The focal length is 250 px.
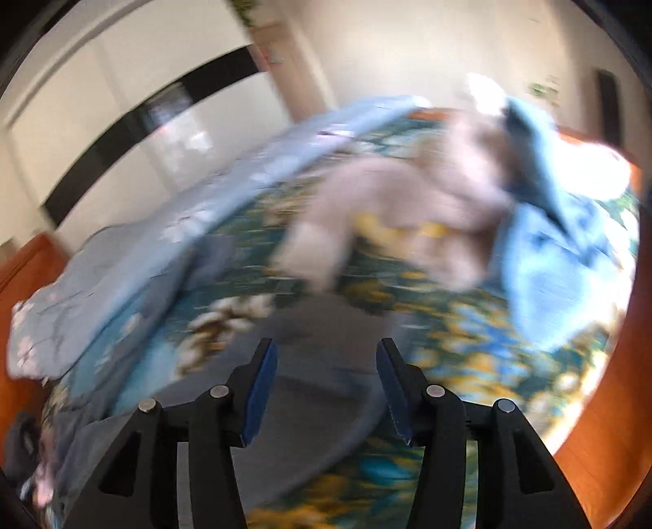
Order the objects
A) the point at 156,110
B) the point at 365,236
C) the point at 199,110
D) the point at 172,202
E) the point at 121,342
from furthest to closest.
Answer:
the point at 156,110, the point at 199,110, the point at 172,202, the point at 121,342, the point at 365,236

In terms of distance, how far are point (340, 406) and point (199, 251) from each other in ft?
1.290

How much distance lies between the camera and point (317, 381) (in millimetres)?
188

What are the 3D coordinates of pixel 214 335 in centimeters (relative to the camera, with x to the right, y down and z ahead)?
(-14.3, 7.3, 29.6)

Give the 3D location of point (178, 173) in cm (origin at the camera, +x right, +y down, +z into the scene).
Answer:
(-106.1, -77.2, 147.0)

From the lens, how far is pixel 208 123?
139.0 centimetres

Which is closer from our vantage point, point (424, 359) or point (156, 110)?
point (424, 359)

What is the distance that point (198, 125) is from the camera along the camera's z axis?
1.361 metres

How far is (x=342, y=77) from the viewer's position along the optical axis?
221.0cm

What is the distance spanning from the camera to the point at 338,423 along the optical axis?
163 millimetres

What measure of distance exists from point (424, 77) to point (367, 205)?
207.4 cm

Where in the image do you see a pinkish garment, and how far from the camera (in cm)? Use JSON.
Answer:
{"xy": [408, 212], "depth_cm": 22.9}

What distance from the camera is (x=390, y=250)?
266 mm

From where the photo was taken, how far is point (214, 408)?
0.065 metres

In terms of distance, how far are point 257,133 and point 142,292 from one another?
1.547 metres

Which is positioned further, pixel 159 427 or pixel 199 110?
pixel 199 110

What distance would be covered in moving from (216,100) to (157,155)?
1.866ft

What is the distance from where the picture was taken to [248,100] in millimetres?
1423
